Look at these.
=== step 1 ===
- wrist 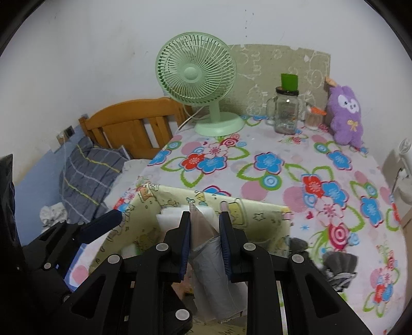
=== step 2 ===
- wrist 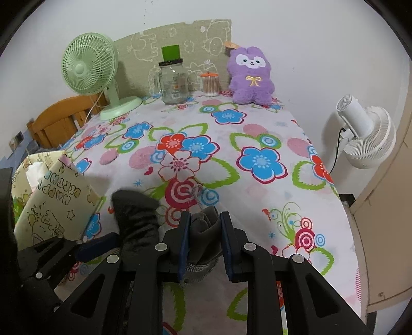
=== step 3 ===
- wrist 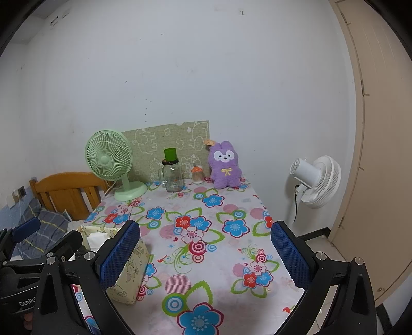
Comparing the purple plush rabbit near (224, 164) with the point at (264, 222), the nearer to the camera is the point at (264, 222).
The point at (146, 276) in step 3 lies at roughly 11.9 inches from the camera.
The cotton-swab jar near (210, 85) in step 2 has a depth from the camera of 17.4 inches.
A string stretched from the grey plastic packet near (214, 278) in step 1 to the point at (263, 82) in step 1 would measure 23.3 inches.
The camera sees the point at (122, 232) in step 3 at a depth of 3.5 inches.
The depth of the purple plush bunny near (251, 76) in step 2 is 14.4 inches.
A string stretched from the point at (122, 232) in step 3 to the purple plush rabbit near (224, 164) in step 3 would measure 24.0 inches.
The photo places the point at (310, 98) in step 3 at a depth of 26.4 inches.
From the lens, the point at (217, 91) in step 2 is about 18.5 inches away.
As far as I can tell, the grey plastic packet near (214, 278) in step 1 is 3.7 inches from the camera.
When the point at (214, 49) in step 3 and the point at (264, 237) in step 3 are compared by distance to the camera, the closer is the point at (264, 237) in step 3.
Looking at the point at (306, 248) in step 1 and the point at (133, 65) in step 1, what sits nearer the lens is the point at (306, 248) in step 1.
